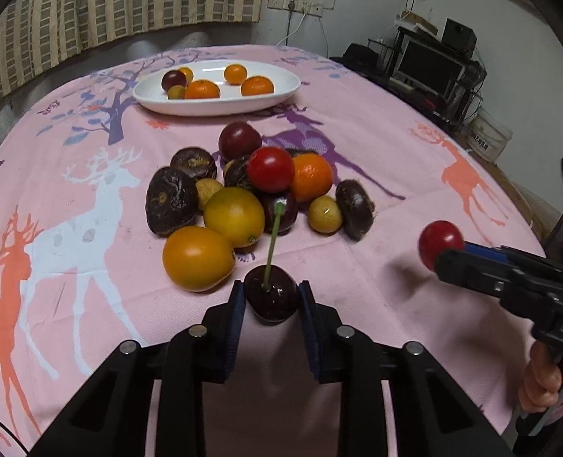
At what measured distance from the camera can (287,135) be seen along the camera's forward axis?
0.805ft

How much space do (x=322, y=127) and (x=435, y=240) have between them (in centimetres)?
21.9

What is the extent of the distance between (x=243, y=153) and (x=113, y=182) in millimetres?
125

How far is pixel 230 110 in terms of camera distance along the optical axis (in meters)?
0.23

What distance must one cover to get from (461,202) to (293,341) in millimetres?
271

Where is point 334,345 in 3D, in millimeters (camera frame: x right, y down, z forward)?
(20, 42, 75)

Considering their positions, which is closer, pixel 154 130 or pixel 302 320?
pixel 302 320

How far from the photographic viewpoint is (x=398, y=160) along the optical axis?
25.7cm

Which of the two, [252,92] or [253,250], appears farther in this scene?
[252,92]

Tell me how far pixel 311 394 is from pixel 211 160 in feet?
0.59

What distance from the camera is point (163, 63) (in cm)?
39.9

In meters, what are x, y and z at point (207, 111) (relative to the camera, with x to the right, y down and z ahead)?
(-0.082, -0.132, 0.229)

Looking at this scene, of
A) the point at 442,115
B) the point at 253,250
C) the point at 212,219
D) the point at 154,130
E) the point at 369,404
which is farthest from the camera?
the point at 442,115

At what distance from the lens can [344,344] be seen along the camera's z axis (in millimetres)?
72

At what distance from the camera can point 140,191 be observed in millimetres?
169

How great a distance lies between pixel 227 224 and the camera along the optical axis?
129 millimetres

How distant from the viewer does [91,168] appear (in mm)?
177

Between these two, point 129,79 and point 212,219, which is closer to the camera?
point 212,219

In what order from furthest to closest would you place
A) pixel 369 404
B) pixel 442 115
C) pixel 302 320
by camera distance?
pixel 442 115
pixel 302 320
pixel 369 404

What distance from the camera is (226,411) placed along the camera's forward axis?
0.09 m

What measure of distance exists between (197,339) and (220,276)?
48 mm

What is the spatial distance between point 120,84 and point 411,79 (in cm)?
156.3

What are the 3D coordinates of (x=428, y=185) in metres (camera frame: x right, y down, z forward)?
(0.178, -0.052, 0.236)
